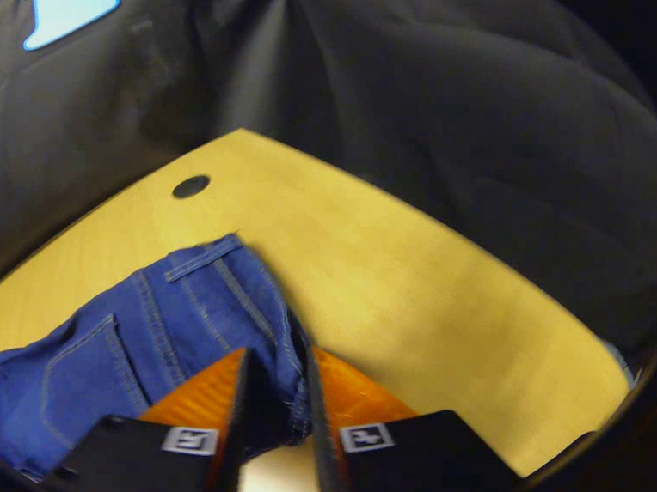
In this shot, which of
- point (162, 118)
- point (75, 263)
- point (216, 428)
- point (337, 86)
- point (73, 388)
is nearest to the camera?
point (216, 428)

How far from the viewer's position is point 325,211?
0.797ft

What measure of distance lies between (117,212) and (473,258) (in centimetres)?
41.4

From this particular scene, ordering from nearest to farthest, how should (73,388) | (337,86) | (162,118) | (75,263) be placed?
(73,388) → (75,263) → (162,118) → (337,86)

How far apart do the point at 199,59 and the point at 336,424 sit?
52.1cm

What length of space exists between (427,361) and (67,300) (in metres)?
0.324

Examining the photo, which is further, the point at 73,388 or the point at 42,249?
the point at 42,249

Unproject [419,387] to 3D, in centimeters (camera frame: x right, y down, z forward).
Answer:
(5.4, 8.7, 12.8)

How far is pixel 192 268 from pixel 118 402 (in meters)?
0.123

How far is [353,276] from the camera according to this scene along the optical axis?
0.620 ft

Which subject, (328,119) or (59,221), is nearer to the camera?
(59,221)

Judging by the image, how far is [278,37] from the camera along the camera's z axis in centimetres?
37.9

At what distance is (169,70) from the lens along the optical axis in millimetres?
290

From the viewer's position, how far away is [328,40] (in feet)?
1.318

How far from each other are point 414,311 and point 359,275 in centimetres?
4.8

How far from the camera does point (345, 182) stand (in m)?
0.275

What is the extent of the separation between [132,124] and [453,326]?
48.0cm

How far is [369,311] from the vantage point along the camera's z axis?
16.8 cm

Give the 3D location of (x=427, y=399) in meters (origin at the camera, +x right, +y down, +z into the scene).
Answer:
(0.059, 0.094, 0.122)

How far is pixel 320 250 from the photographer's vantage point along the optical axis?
20.9 centimetres

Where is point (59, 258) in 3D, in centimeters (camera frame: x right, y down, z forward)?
(-35.0, 2.2, 23.3)

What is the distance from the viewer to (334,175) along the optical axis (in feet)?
0.941

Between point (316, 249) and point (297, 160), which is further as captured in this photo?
point (297, 160)
